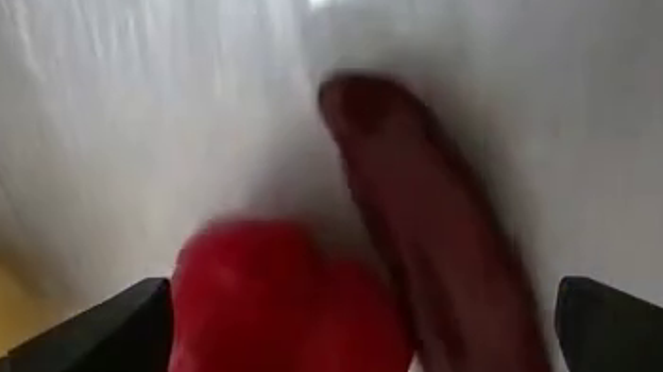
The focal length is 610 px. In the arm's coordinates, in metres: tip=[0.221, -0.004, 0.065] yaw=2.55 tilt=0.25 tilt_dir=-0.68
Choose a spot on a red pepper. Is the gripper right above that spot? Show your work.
Red pepper: pixel (265, 367)
Spot straight below the gripper: (394, 226)
Offset right in the picture ≈ -0.024 m
Offset up in the picture ≈ -0.025 m
Picture right, in the arm's axes = (cos(yaw), sin(yaw)) = (cos(2.55), sin(2.55)) = (-0.830, 0.558)
Picture up, in the arm's axes = (-sin(yaw), cos(yaw)) = (-0.558, -0.830)
Move = offset right × picture right + offset up × picture up = -0.024 × (-0.830, 0.558) + (-0.025) × (-0.558, -0.830) = (0.034, 0.007) m
New position = tip + move = (0.221, -0.004) + (0.034, 0.007) = (0.255, 0.003) m
Length of the move = √(0.034² + 0.007²) = 0.035 m
Lined up (within 0.02 m)? 0.035 ≥ 0.02, so no
